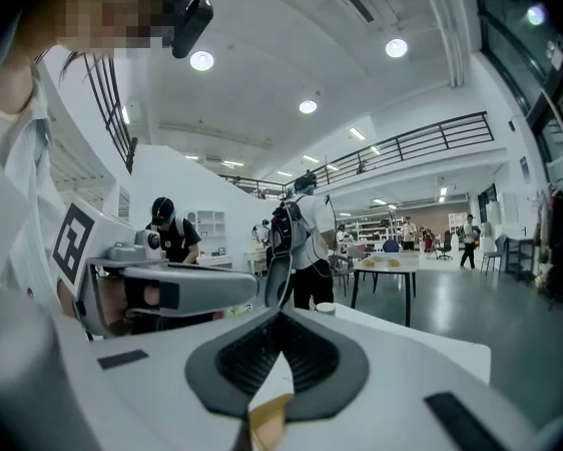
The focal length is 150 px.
Judging by depth only, is the point at (251,117) nearer to the viewer than the point at (245,136)? yes
Give me the depth of the point at (406,321). Use m. Number only. 1.00
between the point at (324,185) and the point at (260,96) which is further from camera point at (324,185)
Could you estimate how far the point at (272,167) is from the camera in m? Number only. 6.04
Depth reading at the point at (295,115) in m? Number only. 4.02
